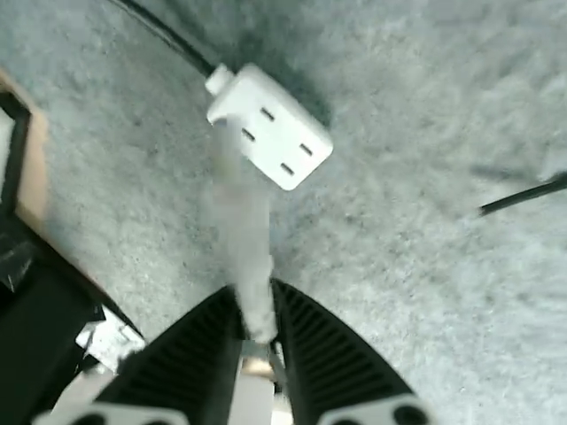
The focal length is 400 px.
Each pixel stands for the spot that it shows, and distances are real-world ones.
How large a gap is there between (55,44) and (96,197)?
0.231ft

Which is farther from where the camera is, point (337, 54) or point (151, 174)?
point (151, 174)

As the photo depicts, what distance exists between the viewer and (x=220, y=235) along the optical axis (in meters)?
0.207

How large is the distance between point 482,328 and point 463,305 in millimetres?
22

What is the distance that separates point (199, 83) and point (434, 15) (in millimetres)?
99

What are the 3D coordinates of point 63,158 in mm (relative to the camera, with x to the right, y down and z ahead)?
(-108, -26, 189)

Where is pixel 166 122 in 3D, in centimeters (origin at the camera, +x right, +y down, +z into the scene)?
(-5.7, -4.1, 18.0)

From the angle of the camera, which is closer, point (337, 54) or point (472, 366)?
point (337, 54)

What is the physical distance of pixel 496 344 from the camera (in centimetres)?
23.8

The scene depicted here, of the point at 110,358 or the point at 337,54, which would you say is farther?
the point at 110,358

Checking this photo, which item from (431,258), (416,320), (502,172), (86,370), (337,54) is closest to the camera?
(337,54)

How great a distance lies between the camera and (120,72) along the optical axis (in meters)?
0.171

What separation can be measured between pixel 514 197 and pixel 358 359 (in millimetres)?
140

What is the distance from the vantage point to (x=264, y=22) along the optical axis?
16.1 cm

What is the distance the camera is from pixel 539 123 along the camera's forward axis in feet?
0.574

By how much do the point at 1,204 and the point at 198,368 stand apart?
0.558 ft

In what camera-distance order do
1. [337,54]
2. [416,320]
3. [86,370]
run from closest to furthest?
[337,54] → [416,320] → [86,370]

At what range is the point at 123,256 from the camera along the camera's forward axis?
214mm

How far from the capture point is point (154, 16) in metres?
0.161

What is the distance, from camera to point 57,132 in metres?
0.183

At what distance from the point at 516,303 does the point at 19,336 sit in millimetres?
257

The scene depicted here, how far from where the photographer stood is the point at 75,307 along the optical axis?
21.8 centimetres

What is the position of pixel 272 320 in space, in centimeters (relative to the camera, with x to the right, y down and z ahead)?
(-0.6, 3.1, 11.7)
